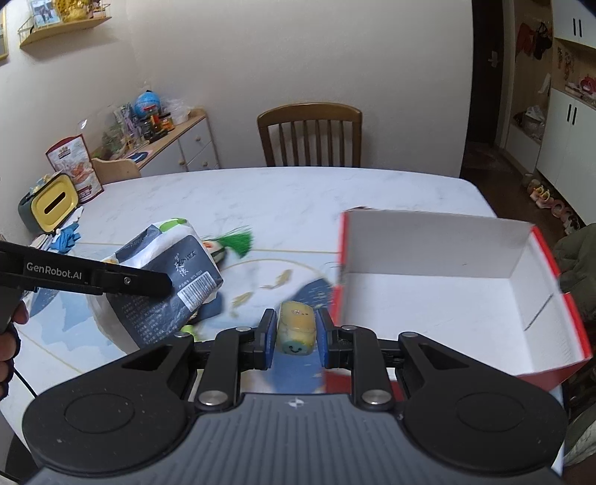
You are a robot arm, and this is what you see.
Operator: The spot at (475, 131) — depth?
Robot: Estimated at 2343 millimetres.
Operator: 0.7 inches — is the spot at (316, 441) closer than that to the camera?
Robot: no
